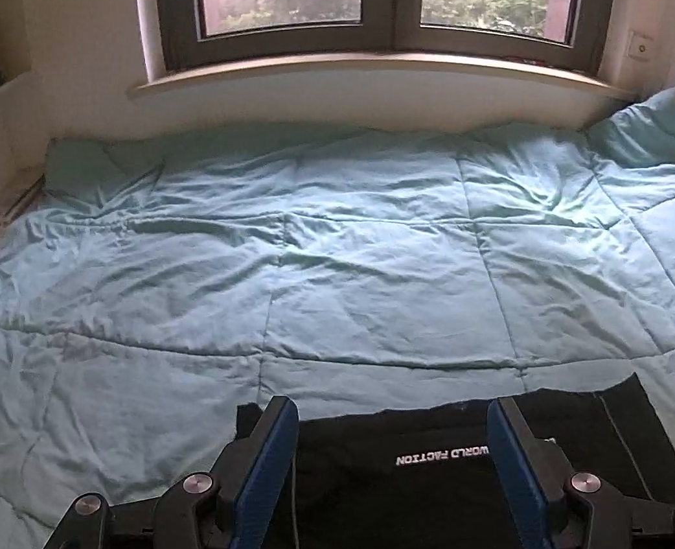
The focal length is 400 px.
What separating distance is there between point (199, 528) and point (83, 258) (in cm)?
90.4

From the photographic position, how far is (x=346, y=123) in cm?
102.0

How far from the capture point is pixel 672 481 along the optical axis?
0.311 meters

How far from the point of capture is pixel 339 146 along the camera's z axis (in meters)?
0.981

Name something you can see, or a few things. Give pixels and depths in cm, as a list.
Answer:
- black garment (418, 531): 32.7 cm
- pillow (663, 134): 71.3 cm
- light blue quilt (377, 258): 73.0 cm

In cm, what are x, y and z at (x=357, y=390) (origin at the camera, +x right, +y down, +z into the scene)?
(2.6, 16.1, 54.5)

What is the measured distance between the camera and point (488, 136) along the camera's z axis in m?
0.967

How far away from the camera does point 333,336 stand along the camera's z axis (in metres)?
0.617

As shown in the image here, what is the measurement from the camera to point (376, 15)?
0.913 meters

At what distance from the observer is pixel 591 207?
2.631ft

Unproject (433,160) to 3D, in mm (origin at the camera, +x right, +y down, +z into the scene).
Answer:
(226, -280, 933)

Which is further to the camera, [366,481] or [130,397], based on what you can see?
[130,397]

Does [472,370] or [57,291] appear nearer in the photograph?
[472,370]

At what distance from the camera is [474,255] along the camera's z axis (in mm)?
733

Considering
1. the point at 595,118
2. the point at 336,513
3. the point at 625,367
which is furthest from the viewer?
the point at 595,118

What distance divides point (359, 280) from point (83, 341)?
517mm

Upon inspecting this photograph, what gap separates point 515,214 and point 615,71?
61.5 centimetres

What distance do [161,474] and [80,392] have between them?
8.62 inches
